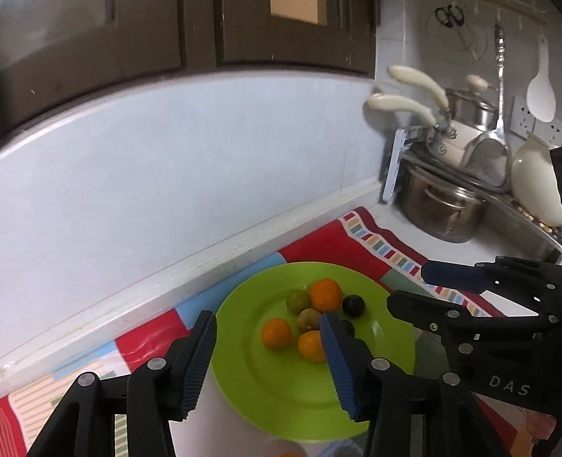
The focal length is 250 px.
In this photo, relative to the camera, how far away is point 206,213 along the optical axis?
26.4 centimetres

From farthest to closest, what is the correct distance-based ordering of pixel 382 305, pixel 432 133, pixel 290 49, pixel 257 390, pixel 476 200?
pixel 432 133 > pixel 476 200 > pixel 290 49 > pixel 382 305 > pixel 257 390

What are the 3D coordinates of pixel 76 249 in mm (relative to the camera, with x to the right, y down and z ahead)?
(-188, 14, 174)

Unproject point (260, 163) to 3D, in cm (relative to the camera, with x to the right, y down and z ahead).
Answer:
(-2.3, -7.5, 28.2)

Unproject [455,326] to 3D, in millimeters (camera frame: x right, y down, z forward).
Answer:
(84, 44, 92)

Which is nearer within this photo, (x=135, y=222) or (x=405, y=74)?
(x=135, y=222)

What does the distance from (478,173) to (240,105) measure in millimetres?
386

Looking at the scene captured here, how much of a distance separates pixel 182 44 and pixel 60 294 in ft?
0.977

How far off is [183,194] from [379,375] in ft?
0.743

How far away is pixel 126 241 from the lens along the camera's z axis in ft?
0.691

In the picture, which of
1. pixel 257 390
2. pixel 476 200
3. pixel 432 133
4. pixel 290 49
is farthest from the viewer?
pixel 432 133

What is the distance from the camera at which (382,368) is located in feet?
0.231

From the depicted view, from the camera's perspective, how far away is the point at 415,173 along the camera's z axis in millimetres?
399

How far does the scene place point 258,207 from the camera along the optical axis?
31.2cm

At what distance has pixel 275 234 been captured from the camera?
33.6cm

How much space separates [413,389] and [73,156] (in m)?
0.252

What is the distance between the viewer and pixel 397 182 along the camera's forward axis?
1.531 ft

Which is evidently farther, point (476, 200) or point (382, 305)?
point (476, 200)

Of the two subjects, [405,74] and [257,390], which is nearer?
[257,390]

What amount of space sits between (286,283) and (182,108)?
0.227 metres

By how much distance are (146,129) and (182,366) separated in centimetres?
18.8

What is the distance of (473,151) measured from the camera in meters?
0.312

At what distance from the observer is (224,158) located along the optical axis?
0.814ft
